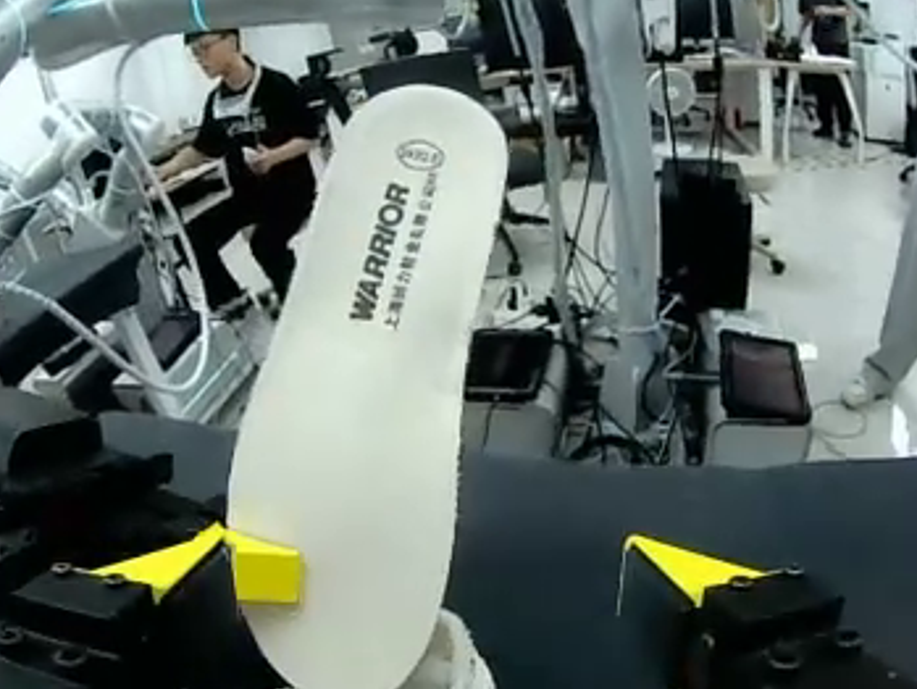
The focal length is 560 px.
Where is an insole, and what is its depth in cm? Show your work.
Position in the image: (348, 461)
Edge pixels: (258, 376), (461, 406)
Apparent size = √((461 - 258)² + (406 - 376)²) = 205 px
Real size ≈ 7.4 cm
Distance = focal length · real size / apparent size = 560 · 7.4 / 205 = 20.2 cm
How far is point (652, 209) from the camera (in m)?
1.000
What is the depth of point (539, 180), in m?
2.341
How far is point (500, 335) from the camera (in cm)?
133.1
